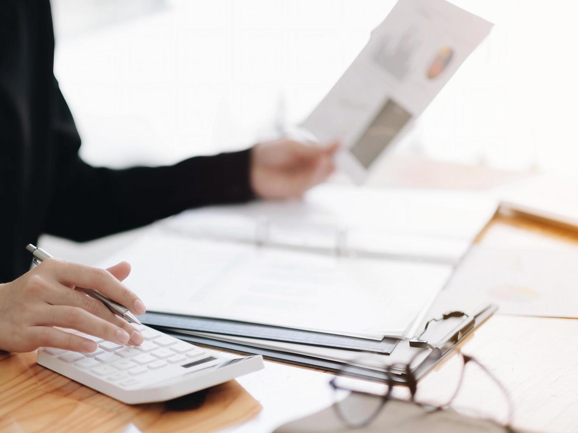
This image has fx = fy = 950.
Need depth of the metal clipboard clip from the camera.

72.7cm

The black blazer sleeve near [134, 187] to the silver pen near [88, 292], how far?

42.0cm

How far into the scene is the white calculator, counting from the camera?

67.6cm

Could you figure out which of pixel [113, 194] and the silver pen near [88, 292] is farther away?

Pixel [113, 194]

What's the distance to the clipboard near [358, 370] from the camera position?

69.2cm

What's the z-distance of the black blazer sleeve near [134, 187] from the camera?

113.3cm

